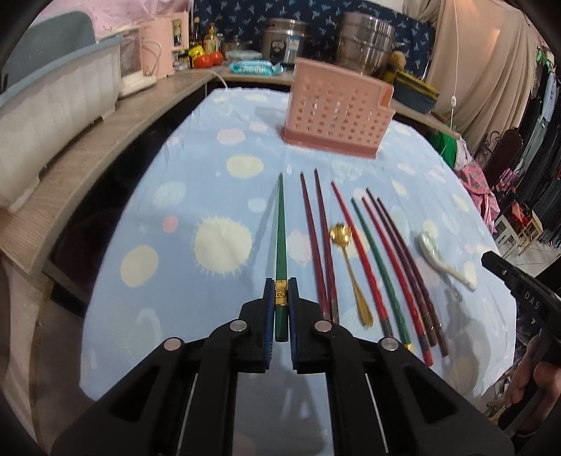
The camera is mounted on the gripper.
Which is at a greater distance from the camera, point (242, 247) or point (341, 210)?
Point (341, 210).
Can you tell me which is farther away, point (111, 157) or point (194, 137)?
Point (194, 137).
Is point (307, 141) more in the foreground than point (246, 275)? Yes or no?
No.
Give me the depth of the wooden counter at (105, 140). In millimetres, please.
246mm.
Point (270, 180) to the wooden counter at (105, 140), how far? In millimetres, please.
293mm.
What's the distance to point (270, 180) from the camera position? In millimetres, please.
287mm.
